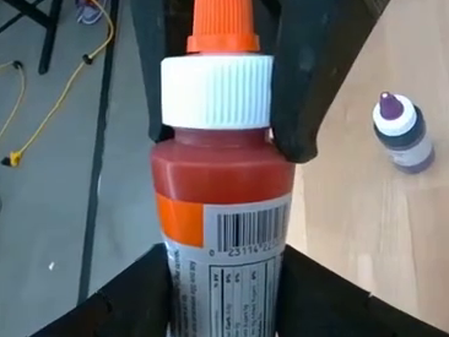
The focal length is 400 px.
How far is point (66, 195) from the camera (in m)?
2.139
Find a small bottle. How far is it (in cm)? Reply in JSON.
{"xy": [398, 118], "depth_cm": 28.8}
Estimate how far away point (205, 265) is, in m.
0.090
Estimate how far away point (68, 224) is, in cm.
205.5
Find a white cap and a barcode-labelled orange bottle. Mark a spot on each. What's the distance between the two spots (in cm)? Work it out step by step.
White cap: pixel (215, 85), depth ≈ 8.4 cm
Barcode-labelled orange bottle: pixel (223, 173), depth ≈ 8.3 cm
Difference in the image plane ≈ 1.9 cm
Depth difference = 8.4 − 8.3 = 0.1 cm
Total distance = √(difference in the image plane² + depth difference²) = √(1.9² + 0.1²) = 1.9 cm
